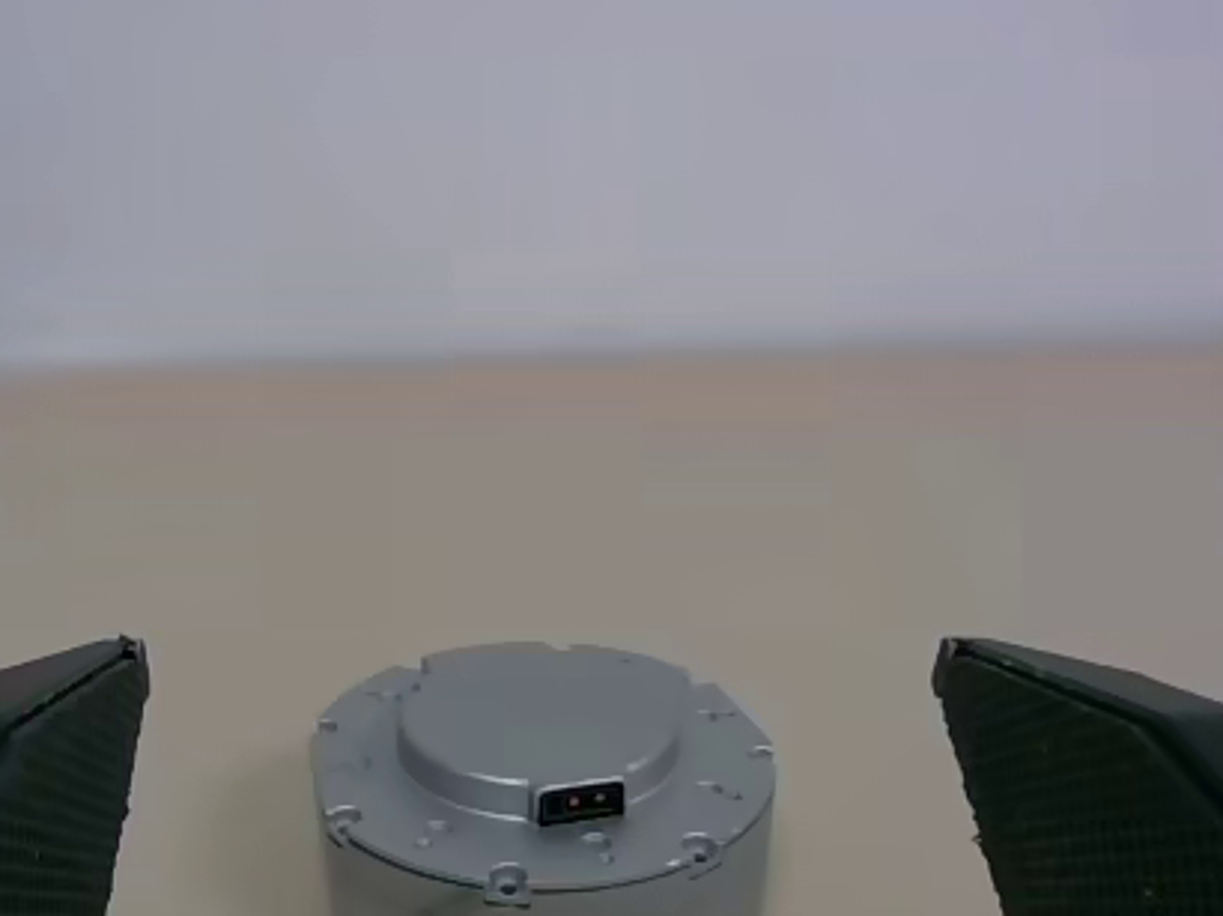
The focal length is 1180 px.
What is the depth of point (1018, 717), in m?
0.089
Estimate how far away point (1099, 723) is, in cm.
7.8
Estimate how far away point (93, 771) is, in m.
0.089
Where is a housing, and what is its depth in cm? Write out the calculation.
Location: (541, 866)
Edge pixels: (323, 826), (771, 826)
Size in the image = 771 − 323 = 448 px
True size ≈ 8.0 cm
Distance from the camera = focal length × true size ÷ size in the image = 1180 × 8.0 ÷ 448 = 21.1 cm
